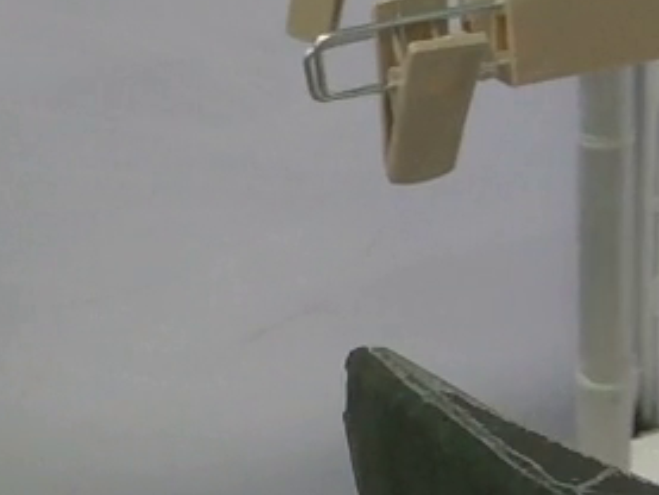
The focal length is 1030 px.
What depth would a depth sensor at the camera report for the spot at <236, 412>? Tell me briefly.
0.866 m, roughly.
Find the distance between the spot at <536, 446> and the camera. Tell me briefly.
0.112 m or so.
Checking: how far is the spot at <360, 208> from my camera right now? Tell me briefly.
Roughly 0.848 m.
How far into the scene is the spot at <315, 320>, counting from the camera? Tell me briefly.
Depth: 0.864 m.
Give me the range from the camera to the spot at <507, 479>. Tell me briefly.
Roughly 0.101 m.
